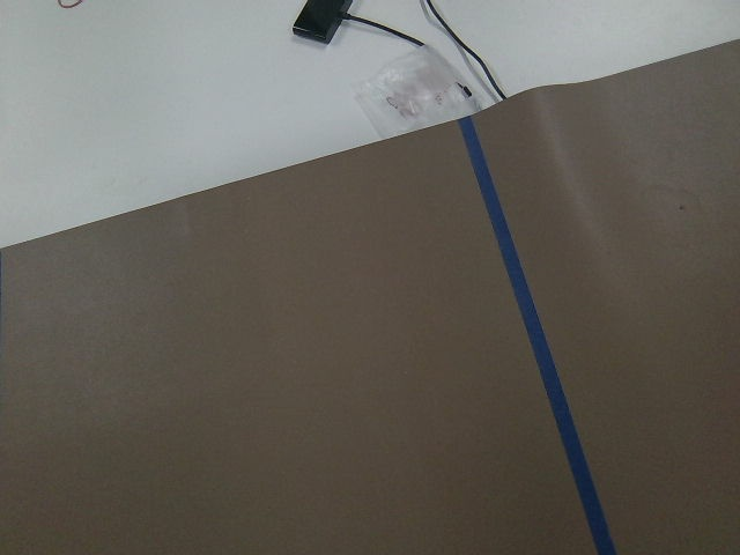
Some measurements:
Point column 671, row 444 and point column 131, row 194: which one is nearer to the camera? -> point column 671, row 444
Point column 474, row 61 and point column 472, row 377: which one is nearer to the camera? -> point column 472, row 377
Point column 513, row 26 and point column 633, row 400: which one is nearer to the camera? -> point column 633, row 400
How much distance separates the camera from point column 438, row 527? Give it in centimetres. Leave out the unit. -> 33.4
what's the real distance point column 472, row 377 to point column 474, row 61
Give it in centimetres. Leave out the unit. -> 35.1
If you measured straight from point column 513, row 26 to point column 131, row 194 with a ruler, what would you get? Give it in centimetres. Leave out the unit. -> 43.8
